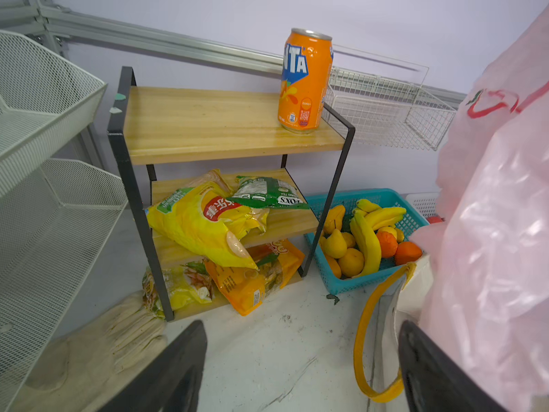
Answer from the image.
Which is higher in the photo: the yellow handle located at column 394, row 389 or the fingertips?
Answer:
In the photo, the fingertips appear higher than the yellow handle located at column 394, row 389.
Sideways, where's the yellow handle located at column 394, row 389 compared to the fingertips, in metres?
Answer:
Around 0.11 metres right.
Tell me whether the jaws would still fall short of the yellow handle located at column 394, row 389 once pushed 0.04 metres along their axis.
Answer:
Yep.
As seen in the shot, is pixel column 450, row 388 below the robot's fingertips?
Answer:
Yep.
